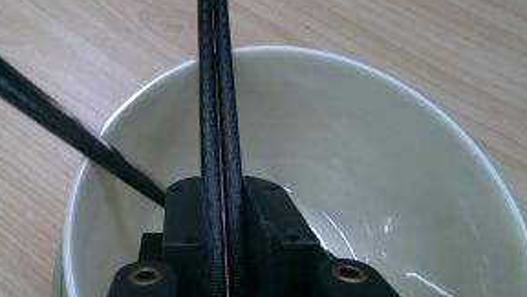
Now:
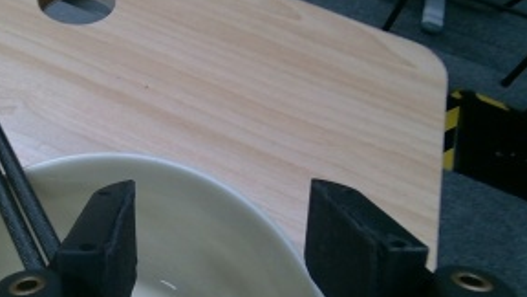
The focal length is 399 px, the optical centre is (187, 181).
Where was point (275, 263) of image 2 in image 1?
[464, 181]
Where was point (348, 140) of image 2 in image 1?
[519, 111]
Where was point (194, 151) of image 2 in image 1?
hidden
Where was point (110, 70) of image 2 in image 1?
[273, 6]
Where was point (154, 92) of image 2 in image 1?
[314, 32]
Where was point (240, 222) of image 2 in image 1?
[430, 138]
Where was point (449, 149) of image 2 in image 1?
out of view
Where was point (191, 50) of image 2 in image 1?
out of view
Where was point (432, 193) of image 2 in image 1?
out of view
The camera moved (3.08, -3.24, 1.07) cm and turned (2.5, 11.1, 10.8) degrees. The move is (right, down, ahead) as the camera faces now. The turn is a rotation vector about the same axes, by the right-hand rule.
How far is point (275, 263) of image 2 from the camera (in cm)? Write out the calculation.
Same point in image 1: (464, 181)
Lens distortion: small
With the camera's turn undone = (464, 181) rotated by (-2.5, -11.1, -10.8) degrees = (359, 158)
Disparity in y = 158 - 263 = -105 px
Pixels from centre = 158 - 181 = -23 px
Depth = (focal length × move down - pixels from centre × move ahead) / disparity = (399 × (-3.24) - (-23) × 1.07) / (-105) = (-1292.76 - (-24.61)) / (-105) = -1268.15 / (-105) = 12.1 cm
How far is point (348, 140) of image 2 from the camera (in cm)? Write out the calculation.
Same point in image 1: (519, 111)
Lens distortion: small
With the camera's turn undone = (519, 111) rotated by (-2.5, -11.1, -10.8) degrees = (389, 90)
Disparity in y = 90 - 140 = -50 px
Pixels from centre = 90 - 181 = -91 px
Depth = (focal length × move down - pixels from centre × move ahead) / disparity = (399 × (-3.24) - (-91) × 1.07) / (-50) = (-1292.76 - (-97.37)) / (-50) = -1195.39 / (-50) = 23.9 cm
